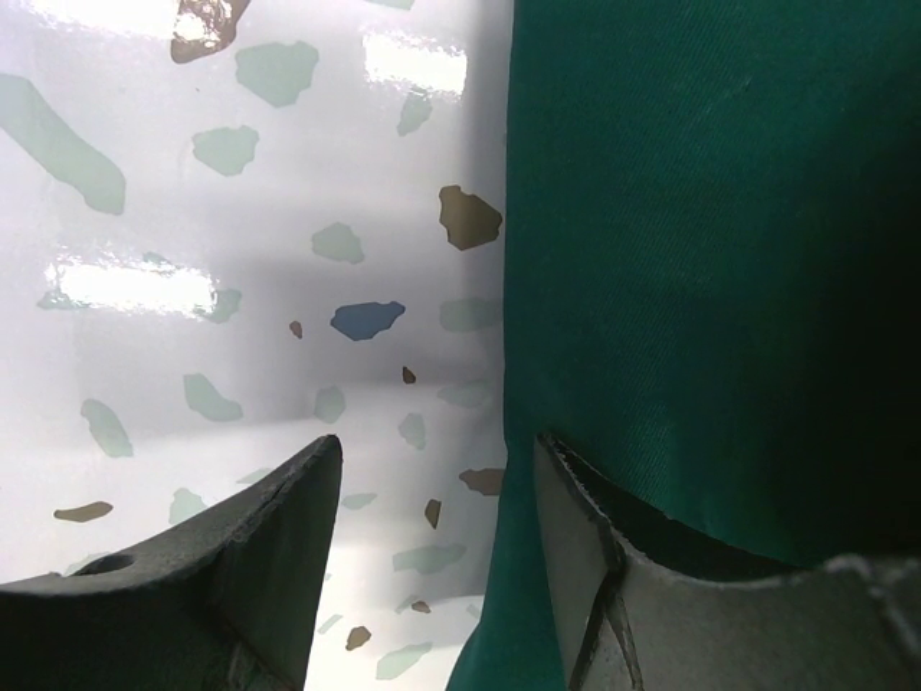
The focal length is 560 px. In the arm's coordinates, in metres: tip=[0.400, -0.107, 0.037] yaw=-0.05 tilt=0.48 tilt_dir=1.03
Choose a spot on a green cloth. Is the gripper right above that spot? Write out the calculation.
Green cloth: at (714, 238)
Going straight down, the gripper lands at: (423, 401)
Error right in the image ≈ 0.056 m
Error up in the image ≈ 0.057 m
Image right, in the arm's axes = (cos(yaw), sin(yaw)) = (cos(-0.05), sin(-0.05)) = (0.999, -0.050)
Image up, in the arm's axes = (-sin(yaw), cos(yaw)) = (0.050, 0.999)
Move = error right × image right + error up × image up = 0.056 × (0.999, -0.050) + 0.057 × (0.050, 0.999) = (0.059, 0.054) m
Target = tip + move = (0.400, -0.107) + (0.059, 0.054) = (0.459, -0.053) m
Distance to move = √(0.059² + 0.054²) = 0.080 m
Lined up (within 0.02 m)? 0.080 ≥ 0.02, so no
